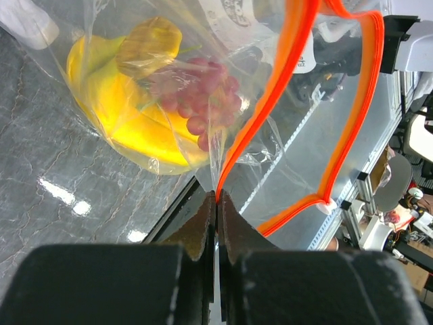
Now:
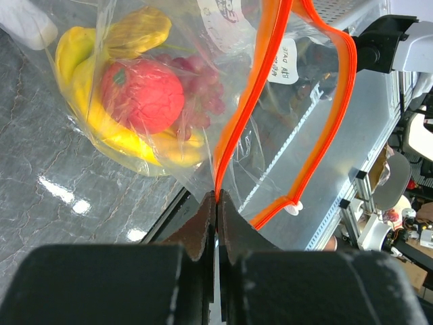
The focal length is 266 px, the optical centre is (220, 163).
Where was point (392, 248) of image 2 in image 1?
[394, 250]
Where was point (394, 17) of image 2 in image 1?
[395, 17]
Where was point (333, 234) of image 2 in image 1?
[335, 236]
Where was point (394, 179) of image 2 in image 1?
[395, 181]
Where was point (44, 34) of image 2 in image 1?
[46, 34]
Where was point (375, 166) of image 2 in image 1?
[376, 168]
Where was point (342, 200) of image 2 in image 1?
[343, 201]
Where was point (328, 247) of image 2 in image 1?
[329, 248]
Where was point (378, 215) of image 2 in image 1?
[379, 217]
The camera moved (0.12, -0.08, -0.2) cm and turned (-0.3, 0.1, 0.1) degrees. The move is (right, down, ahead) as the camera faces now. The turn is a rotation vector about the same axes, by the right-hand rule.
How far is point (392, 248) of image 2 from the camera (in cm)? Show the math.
Match in image 1: (394, 250)
Lens distortion: small
With the camera's turn undone = (394, 250) rotated by (0.3, -0.1, -0.1) degrees = (393, 248)
Shift in x = 393 - 392 = 1 px, too small to triangulate
Depth by eye ~ 95.4 cm
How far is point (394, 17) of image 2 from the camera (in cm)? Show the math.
Match in image 1: (395, 17)
Lens distortion: small
With the camera's turn undone = (395, 17) rotated by (0.3, -0.1, -0.1) degrees = (395, 15)
Shift in y = 15 - 17 = -2 px, too small to triangulate
Depth by eye ~ 41.7 cm
